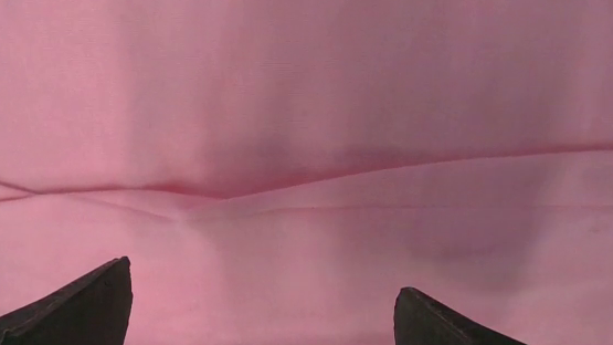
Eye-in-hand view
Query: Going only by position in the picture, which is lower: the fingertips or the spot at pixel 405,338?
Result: the spot at pixel 405,338
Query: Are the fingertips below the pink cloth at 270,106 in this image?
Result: yes
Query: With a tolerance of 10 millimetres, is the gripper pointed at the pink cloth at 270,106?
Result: no
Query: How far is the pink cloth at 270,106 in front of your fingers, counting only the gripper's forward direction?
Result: 63 millimetres
